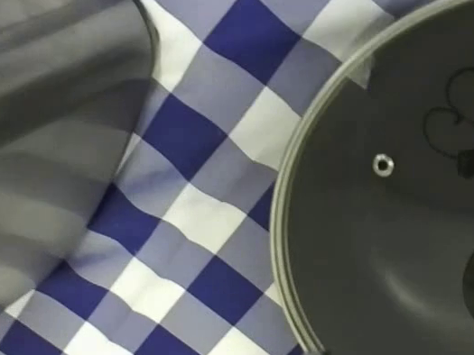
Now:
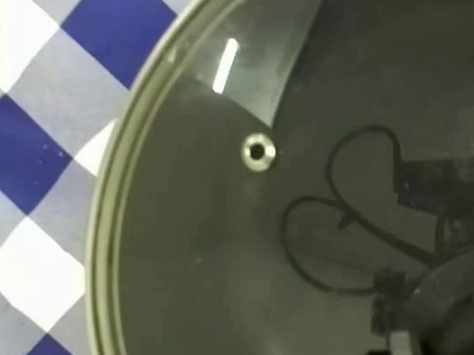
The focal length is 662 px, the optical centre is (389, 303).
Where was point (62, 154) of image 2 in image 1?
[213, 131]
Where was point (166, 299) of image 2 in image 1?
[321, 262]
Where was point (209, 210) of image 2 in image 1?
[345, 208]
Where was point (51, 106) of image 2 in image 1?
[202, 96]
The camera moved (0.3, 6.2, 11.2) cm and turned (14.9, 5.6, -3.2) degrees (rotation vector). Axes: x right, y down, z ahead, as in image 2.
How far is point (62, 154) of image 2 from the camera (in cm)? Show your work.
Match in image 1: (213, 131)
Lens distortion: small
With the camera's turn undone = (213, 131) rotated by (-14.9, -5.6, 3.2) degrees = (154, 293)
Parallax in y = 293 - 154 = 139 px
Pixels from centre = 293 - 303 = -10 px
Depth = (focal length × move down - pixels from centre × move ahead) / parallax = (662 × 6.2 - (-10) × 11.2) / 139 = (4104.4 - (-112)) / 139 = 4216.4 / 139 = 30.3 cm
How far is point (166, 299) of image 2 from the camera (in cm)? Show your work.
Match in image 1: (321, 262)
Lens distortion: small
With the camera's turn undone = (321, 262) rotated by (-14.9, -5.6, 3.2) degrees = (250, 431)
Parallax in y = 431 - 299 = 132 px
Pixels from centre = 431 - 303 = 128 px
Depth = (focal length × move down - pixels from centre × move ahead) / parallax = (662 × 6.2 - 128 × 11.2) / 132 = (4104.4 - 1433.6) / 132 = 2670.8 / 132 = 20.2 cm
